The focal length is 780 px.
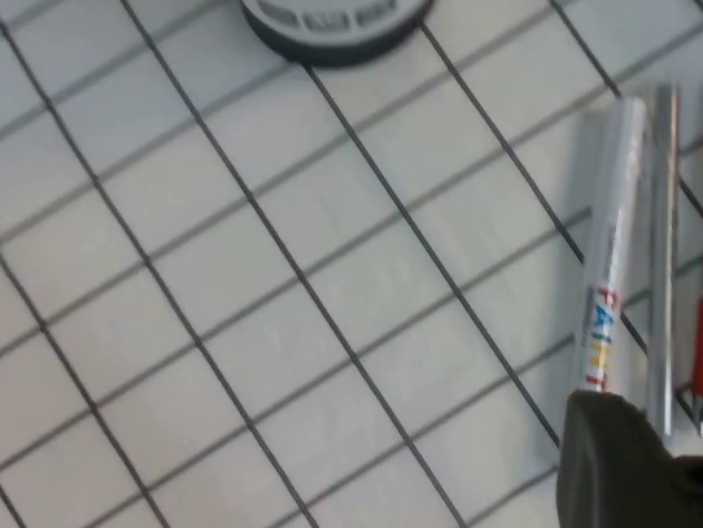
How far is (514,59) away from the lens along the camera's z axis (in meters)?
0.317

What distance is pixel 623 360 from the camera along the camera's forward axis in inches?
11.73

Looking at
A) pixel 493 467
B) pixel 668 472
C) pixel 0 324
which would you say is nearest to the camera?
pixel 668 472

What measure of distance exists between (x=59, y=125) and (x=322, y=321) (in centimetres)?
13.5

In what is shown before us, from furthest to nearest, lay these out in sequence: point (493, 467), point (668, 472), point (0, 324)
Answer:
1. point (0, 324)
2. point (493, 467)
3. point (668, 472)

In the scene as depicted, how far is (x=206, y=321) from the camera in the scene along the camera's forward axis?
0.312 metres

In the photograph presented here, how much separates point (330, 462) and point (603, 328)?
0.115 meters

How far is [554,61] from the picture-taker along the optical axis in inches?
12.42

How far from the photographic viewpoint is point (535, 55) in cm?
31.7

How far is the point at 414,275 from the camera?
30.8 centimetres

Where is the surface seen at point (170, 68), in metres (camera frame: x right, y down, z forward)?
(-0.074, -0.080, 0.327)

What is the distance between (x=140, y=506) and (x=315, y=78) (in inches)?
7.21

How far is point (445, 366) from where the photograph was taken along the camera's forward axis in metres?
0.303

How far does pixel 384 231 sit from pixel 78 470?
0.152 metres

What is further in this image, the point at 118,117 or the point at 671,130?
the point at 118,117

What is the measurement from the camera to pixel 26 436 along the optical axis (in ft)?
1.023

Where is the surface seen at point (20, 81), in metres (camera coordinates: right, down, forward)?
(-0.136, -0.075, 0.332)

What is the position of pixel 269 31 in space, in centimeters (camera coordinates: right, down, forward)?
(-3.1, -8.8, 30.4)

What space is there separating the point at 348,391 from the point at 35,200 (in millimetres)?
148

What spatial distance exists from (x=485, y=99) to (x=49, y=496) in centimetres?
23.2

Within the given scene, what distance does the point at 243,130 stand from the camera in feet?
1.053
